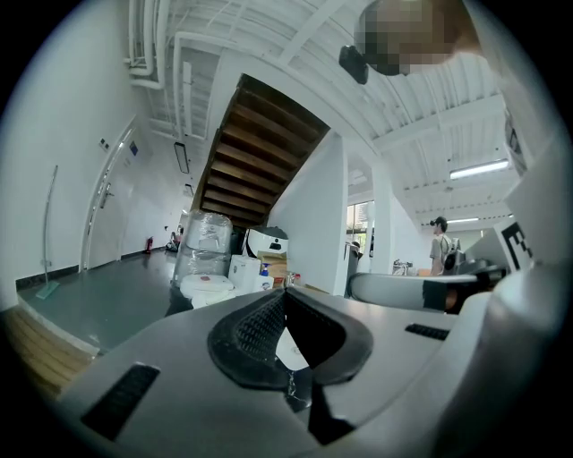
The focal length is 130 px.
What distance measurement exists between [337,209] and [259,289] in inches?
44.78

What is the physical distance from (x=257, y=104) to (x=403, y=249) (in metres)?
6.126

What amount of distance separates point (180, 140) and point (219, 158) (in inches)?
40.66

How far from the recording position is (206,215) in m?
1.333

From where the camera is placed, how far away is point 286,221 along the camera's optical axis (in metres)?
2.133

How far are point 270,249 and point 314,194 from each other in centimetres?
89.2

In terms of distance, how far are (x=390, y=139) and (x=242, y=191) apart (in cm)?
239.6

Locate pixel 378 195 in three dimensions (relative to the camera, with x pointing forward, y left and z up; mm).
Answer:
(1784, -1395, 468)

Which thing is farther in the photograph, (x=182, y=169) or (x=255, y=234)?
(x=182, y=169)

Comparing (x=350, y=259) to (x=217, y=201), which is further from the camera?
(x=217, y=201)

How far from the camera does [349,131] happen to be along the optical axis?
137.7 centimetres

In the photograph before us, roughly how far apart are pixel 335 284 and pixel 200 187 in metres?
2.382

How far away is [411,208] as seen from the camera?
3297mm

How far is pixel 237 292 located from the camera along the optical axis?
102.7cm

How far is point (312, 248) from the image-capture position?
59.48 inches

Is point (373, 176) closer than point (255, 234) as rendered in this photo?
No

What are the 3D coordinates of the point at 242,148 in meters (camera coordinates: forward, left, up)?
(1.675, 0.608, 1.077)

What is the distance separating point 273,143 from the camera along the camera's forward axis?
5.587ft

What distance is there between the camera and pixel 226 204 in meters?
2.318

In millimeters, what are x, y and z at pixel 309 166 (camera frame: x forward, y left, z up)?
(1968, -360, 921)

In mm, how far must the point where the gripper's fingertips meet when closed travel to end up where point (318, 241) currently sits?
1408

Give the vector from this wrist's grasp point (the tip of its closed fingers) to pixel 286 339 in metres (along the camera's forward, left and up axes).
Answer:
(0.226, 0.005, -0.289)

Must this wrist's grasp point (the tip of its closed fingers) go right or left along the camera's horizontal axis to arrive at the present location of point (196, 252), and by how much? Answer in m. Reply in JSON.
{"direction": "left", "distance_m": 0.929}

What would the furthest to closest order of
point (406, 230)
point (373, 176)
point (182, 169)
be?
point (406, 230), point (182, 169), point (373, 176)

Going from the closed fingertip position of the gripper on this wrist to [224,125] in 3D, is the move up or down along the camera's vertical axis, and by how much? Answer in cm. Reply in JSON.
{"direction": "up", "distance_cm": 125.4}

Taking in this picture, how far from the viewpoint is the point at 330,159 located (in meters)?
1.596

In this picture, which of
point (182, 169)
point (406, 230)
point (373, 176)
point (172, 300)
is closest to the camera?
point (172, 300)
